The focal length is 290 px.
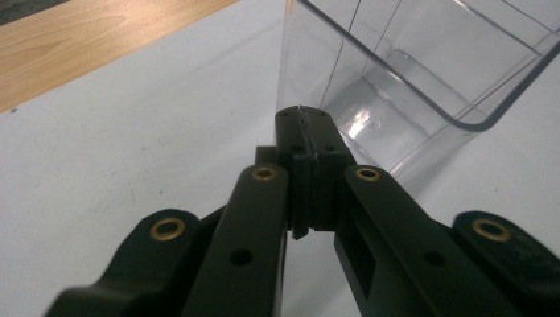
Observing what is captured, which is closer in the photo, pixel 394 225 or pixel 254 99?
pixel 394 225

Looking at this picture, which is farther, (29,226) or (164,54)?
(164,54)

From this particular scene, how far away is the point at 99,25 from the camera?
0.736 feet

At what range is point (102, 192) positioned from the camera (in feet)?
0.49

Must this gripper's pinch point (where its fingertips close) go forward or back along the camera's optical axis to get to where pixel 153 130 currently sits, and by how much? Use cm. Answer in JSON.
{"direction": "forward", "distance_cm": 6.0}

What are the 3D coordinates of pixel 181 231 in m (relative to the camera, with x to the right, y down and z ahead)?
(-0.022, 0.016, 0.063)

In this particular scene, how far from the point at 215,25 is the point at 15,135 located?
14.0 centimetres

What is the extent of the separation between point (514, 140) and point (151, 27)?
274 mm

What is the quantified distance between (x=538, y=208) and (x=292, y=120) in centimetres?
15.8

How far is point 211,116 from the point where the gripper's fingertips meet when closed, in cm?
8.4

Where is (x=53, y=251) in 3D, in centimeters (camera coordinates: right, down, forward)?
(-10.9, 4.5, 13.7)

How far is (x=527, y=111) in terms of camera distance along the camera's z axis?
0.629 ft

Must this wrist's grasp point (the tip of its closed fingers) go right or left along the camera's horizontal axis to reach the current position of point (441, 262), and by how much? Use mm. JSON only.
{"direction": "right", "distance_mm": 26}

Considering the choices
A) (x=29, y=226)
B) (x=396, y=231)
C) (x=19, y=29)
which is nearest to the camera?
(x=396, y=231)

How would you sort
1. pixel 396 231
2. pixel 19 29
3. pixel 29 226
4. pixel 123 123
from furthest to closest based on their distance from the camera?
pixel 19 29, pixel 123 123, pixel 29 226, pixel 396 231

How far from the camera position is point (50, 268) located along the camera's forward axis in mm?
134

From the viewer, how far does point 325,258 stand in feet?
0.47

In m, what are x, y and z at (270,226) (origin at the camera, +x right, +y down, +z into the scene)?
(-0.002, 0.015, 0.062)

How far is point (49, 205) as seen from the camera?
0.15 m

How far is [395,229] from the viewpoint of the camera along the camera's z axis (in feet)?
0.20

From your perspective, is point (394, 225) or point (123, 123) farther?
point (123, 123)

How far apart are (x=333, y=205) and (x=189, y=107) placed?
12.1 centimetres

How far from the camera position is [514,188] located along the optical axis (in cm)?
16.8

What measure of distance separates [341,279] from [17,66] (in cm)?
25.8

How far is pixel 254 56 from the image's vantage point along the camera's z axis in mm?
197

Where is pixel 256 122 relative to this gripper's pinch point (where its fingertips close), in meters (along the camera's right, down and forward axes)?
(-0.019, -0.018, 0.067)

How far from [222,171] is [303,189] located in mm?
81
